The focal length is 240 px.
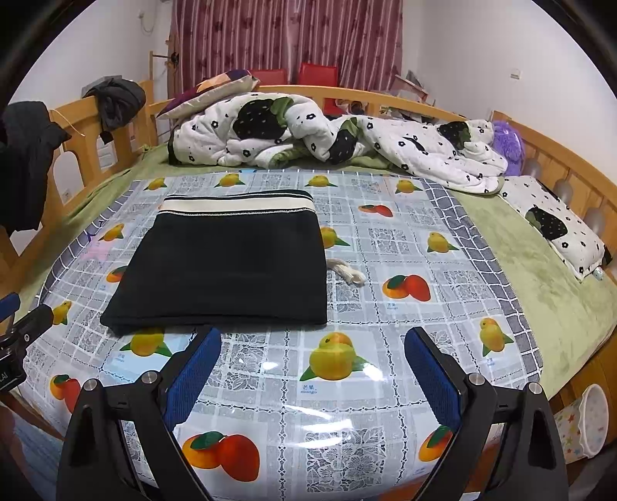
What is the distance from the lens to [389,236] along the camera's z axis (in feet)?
1.477

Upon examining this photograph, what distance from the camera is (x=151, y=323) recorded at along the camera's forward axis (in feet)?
0.823

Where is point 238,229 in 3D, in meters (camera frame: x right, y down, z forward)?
(-0.119, -0.053, 0.366)

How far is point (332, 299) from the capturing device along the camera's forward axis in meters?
0.330

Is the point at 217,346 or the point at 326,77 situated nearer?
the point at 217,346

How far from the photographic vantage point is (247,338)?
0.273 m

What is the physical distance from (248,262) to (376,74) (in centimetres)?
256.9

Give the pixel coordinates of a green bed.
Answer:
(540, 270)

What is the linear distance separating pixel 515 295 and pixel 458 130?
0.874 m

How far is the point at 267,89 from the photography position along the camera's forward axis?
0.833 meters

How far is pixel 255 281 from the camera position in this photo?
11.84 inches

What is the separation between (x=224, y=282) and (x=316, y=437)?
217mm

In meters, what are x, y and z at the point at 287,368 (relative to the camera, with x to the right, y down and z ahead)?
(-0.029, 0.118, 0.248)

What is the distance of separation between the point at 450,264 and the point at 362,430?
13.30 inches

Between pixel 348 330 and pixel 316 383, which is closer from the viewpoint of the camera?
pixel 316 383

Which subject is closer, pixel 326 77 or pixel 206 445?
pixel 206 445

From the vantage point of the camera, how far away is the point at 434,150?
82.9cm

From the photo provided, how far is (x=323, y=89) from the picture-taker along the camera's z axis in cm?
87.0
